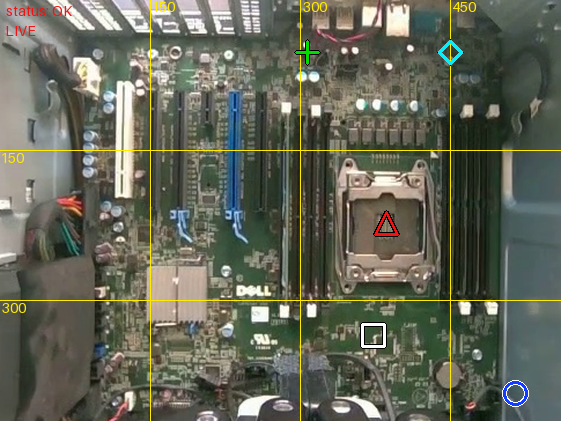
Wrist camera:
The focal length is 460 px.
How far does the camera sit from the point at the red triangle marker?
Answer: It's 355 millimetres away.
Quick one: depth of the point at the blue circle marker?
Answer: Depth: 340 millimetres.
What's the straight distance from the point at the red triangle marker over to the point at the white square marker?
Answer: roughly 89 millimetres
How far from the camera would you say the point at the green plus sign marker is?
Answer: The camera is 353 millimetres from the point at the green plus sign marker.
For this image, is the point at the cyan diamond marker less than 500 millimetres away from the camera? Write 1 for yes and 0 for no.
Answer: 1
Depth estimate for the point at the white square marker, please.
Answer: Around 359 millimetres.
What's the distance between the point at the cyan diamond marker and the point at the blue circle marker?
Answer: Looks like 266 millimetres.
